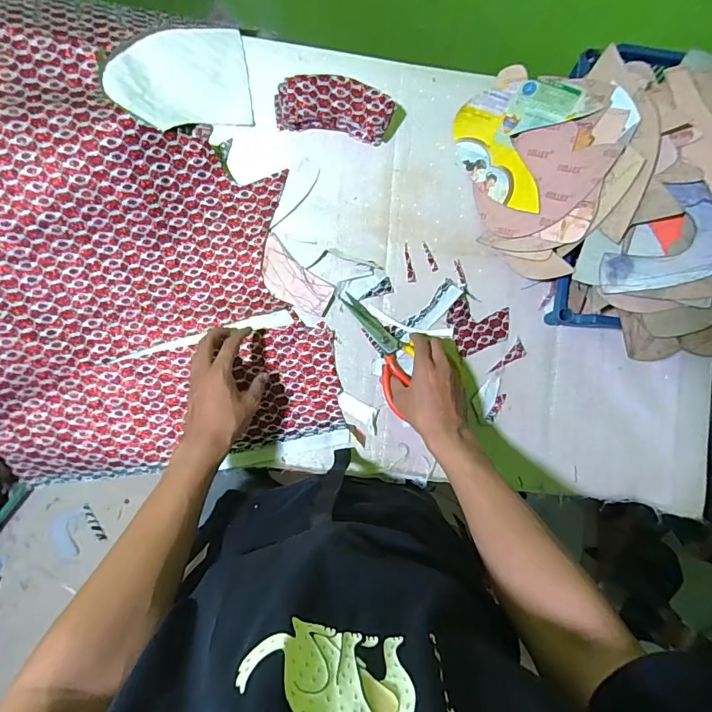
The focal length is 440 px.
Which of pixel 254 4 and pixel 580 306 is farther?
pixel 254 4

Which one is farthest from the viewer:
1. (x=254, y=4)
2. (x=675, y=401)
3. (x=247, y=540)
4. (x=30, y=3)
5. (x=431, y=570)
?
(x=254, y=4)

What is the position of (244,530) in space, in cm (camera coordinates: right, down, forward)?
(-11.4, 17.9, 45.3)

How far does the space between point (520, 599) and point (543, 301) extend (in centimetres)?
42.0

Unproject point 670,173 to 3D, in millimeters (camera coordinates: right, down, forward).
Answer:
(387, -224, 545)

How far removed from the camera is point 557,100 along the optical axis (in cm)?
58.1

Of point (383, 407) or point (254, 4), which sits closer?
point (383, 407)

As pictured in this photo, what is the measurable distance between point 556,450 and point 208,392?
19.59 inches

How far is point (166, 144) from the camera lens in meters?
0.561

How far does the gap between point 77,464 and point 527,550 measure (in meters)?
0.559

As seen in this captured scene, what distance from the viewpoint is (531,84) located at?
59.2 cm

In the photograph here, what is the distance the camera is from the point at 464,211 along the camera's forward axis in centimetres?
64.3

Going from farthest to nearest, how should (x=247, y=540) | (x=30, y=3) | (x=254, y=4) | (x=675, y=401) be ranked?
(x=254, y=4) → (x=675, y=401) → (x=30, y=3) → (x=247, y=540)

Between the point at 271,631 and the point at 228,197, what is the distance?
528 millimetres

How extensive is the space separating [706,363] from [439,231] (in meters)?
0.434

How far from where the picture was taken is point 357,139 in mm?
629

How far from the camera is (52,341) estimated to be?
562 millimetres

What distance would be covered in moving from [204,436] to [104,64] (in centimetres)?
47.1

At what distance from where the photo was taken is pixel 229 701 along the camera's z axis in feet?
0.727

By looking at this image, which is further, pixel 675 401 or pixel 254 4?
pixel 254 4

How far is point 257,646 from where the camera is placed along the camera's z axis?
0.830 ft

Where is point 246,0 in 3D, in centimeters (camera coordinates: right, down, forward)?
(-32.7, -106.1, 132.5)

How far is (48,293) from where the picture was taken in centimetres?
55.7
